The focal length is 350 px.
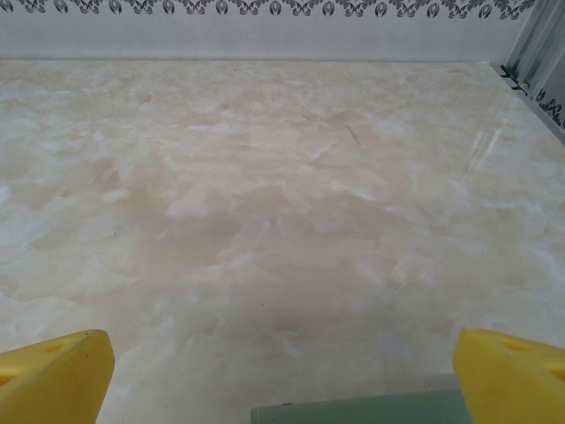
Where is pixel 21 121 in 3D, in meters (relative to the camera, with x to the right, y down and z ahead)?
(-0.230, -0.083, 0.303)

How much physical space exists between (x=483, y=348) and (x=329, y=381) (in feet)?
0.32

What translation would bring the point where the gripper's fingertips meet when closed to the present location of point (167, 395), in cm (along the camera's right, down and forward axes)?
(-5.4, 4.7, 6.5)

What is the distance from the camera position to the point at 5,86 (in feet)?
1.13

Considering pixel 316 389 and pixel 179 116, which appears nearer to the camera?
pixel 316 389

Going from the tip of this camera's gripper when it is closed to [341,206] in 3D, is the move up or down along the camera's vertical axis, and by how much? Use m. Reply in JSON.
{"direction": "up", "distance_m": 0.042}

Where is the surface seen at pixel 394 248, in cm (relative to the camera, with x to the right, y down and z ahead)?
(7.0, 2.1, 21.7)

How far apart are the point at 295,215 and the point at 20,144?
0.23m

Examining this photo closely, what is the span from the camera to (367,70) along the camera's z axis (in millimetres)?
380

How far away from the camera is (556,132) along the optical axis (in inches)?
12.15

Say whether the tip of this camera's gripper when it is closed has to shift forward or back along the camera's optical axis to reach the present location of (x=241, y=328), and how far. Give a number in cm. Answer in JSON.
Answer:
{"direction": "forward", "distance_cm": 8.7}

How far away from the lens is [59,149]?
0.28 metres

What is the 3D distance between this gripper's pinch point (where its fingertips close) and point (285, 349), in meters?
0.09

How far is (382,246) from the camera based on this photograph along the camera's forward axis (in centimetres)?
21.9

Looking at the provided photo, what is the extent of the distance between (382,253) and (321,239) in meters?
0.04

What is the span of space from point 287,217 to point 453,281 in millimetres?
108

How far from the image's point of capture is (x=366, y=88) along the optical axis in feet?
1.15

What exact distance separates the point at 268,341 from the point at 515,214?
19.1 cm

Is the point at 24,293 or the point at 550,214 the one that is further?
the point at 550,214

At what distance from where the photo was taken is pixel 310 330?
18.1cm

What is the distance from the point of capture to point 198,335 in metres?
0.18

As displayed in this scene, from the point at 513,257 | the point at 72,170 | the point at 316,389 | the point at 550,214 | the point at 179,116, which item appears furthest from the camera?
the point at 179,116

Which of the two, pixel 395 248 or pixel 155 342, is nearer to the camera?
pixel 155 342

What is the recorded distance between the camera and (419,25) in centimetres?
40.4

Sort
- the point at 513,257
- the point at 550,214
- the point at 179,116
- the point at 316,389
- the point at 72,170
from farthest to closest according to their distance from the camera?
the point at 179,116, the point at 72,170, the point at 550,214, the point at 513,257, the point at 316,389

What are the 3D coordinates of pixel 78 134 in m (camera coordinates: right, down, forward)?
(-0.173, -0.069, 0.292)

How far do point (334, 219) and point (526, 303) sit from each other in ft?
0.39
